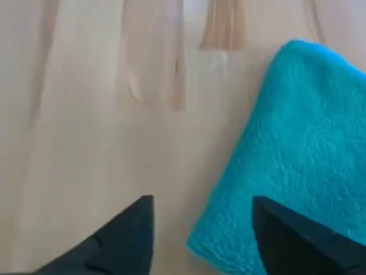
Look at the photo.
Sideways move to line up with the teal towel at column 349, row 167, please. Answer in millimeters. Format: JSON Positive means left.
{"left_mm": -84}
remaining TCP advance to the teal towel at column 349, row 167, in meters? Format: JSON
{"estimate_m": 0.059}
